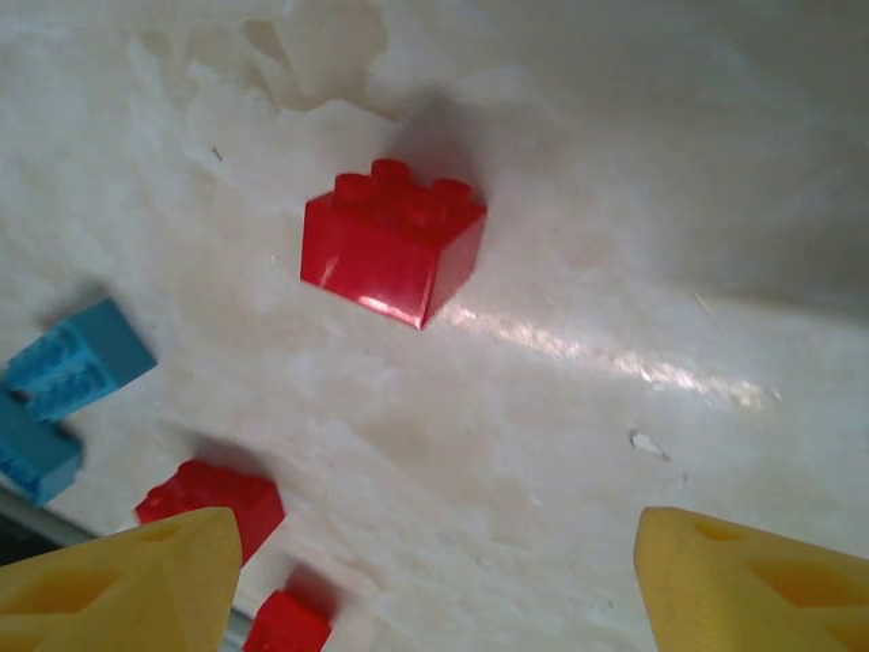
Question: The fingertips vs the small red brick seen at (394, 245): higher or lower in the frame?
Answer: Lower.

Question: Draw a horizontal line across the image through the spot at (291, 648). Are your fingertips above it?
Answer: Yes.

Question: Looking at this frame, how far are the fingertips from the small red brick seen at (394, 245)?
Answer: 55 mm.

